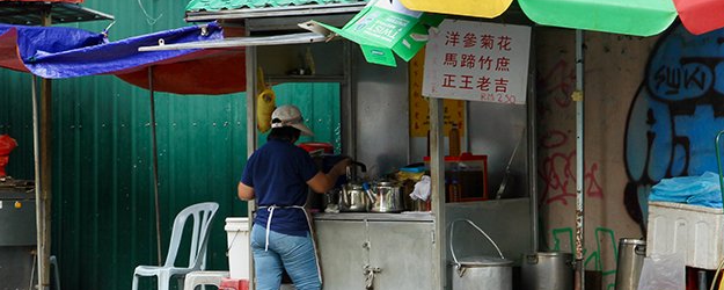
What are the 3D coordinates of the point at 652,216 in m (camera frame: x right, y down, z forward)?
(1.90, 0.47, 10.58)

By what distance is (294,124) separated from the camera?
37.0 feet

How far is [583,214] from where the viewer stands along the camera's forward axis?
11.1 meters

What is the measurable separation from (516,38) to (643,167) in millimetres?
1238

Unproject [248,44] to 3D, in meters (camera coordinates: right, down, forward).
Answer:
(-0.77, -0.68, 10.89)

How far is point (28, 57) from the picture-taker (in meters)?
12.2

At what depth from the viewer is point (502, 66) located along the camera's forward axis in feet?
35.1

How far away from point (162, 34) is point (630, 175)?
11.4ft

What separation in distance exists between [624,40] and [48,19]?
486 cm

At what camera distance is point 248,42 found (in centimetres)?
1089

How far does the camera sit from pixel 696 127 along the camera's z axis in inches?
420

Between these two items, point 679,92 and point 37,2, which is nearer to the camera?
point 679,92

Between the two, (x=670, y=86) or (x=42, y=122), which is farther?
(x=42, y=122)

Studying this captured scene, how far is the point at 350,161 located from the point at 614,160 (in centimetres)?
190

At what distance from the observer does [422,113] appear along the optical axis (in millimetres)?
11893

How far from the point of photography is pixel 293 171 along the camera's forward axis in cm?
1113

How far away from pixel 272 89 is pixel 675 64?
3263mm

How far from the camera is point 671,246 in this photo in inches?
411

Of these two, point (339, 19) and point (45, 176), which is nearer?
point (339, 19)

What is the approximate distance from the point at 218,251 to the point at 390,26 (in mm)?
4026

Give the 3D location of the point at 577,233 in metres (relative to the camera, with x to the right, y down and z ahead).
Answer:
(1.46, 0.60, 11.00)
